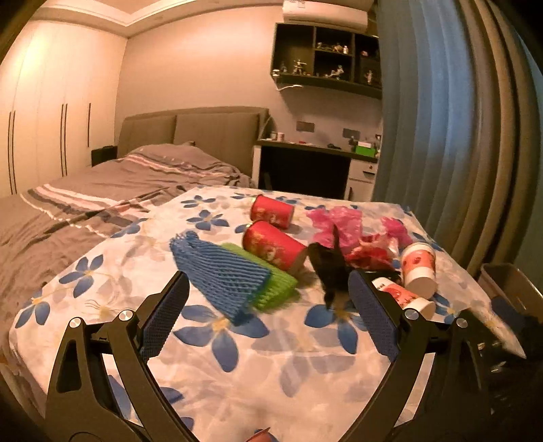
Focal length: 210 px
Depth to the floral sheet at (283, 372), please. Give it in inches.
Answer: The camera sees the floral sheet at (283, 372) at a depth of 6.2 inches.
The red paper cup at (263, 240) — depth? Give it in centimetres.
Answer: The camera is separated from the red paper cup at (263, 240) by 29.4 centimetres.
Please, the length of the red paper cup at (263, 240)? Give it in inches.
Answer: Judging from the image, the red paper cup at (263, 240) is about 3.8 inches long.
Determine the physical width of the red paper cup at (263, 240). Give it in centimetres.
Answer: The red paper cup at (263, 240) is approximately 4.9 centimetres in width.
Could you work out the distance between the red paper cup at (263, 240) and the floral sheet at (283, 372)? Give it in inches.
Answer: Measured in 3D, the distance from the red paper cup at (263, 240) to the floral sheet at (283, 372) is 7.1 inches.
